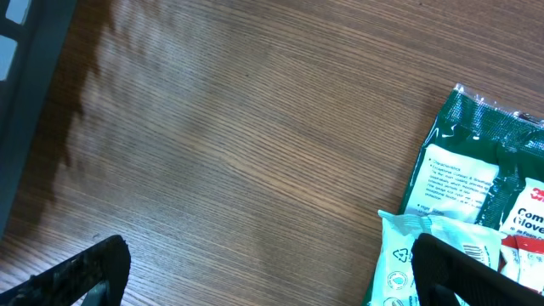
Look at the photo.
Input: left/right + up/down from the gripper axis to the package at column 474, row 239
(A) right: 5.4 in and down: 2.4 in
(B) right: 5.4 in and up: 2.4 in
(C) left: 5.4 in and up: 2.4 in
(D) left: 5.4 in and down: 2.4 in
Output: (A) right: 5.4 in and down: 2.4 in
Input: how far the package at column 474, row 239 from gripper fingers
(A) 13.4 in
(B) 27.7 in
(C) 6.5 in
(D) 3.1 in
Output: (C) 6.5 in
